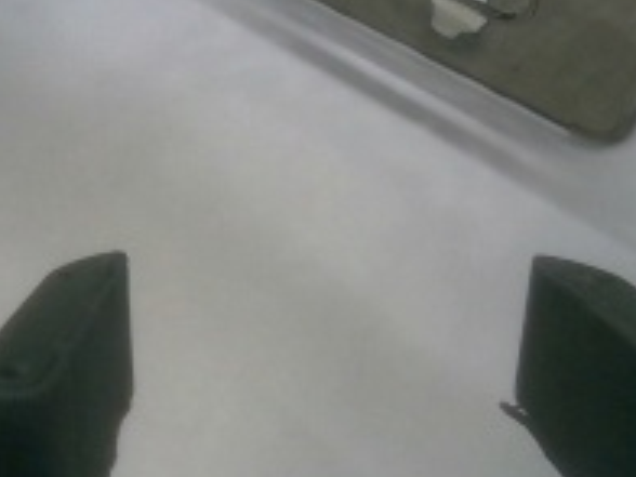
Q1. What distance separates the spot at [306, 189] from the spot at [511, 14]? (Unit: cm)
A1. Around 7.6 cm.

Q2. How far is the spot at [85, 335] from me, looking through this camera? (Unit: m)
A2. The depth is 0.076 m.

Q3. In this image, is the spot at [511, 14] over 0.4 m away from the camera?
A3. no

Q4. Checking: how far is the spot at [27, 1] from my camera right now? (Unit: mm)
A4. About 278 mm from the camera.

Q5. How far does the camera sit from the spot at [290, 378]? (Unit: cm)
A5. Close to 18.7 cm.

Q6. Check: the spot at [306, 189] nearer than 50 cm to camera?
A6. yes

